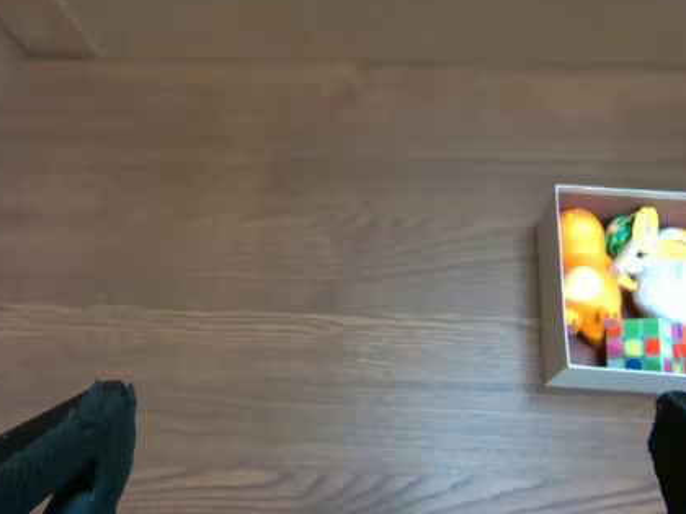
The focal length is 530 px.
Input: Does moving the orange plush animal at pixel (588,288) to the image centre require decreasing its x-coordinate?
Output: yes
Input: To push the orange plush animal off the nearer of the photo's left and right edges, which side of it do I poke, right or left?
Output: left
